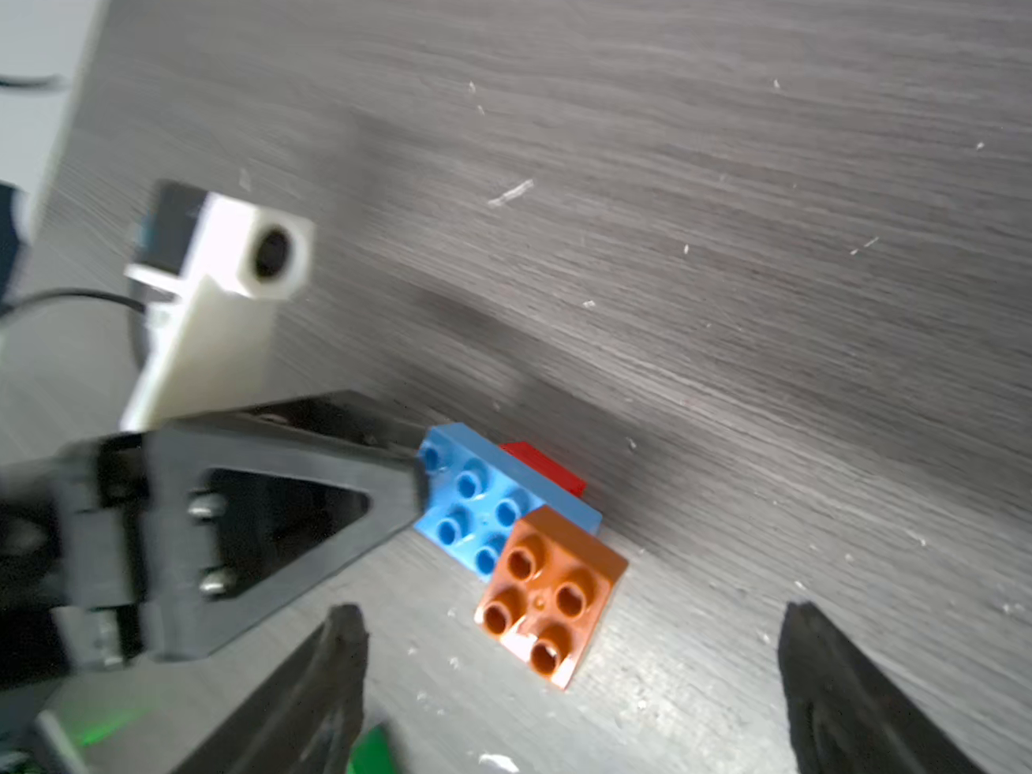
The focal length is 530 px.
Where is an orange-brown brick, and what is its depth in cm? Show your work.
Location: (550, 597)
Edges: (495, 567), (601, 620)
Size in pixels = sqrt((601 - 495)^2 + (620 - 567)^2) = 119 px
Real size: about 3.1 cm
Distance from the camera = focal length * real size / size in pixels = 530 * 3.1 / 119 = 13.8 cm
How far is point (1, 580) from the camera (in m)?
0.17
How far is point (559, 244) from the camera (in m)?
0.22
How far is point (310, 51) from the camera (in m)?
0.30
